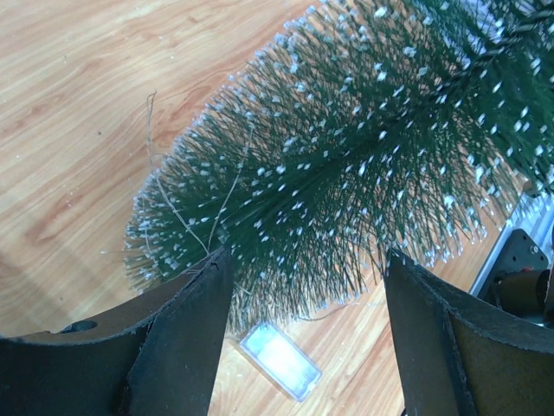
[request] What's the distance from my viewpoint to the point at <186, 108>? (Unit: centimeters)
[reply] 37.6 cm
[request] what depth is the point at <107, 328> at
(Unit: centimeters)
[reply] 7.5 cm
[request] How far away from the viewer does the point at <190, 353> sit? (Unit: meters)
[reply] 0.097 m
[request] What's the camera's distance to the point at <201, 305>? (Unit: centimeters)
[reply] 10.6 cm
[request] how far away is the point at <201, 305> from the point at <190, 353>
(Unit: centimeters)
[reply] 1.4 cm
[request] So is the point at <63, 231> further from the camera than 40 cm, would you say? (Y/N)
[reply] N
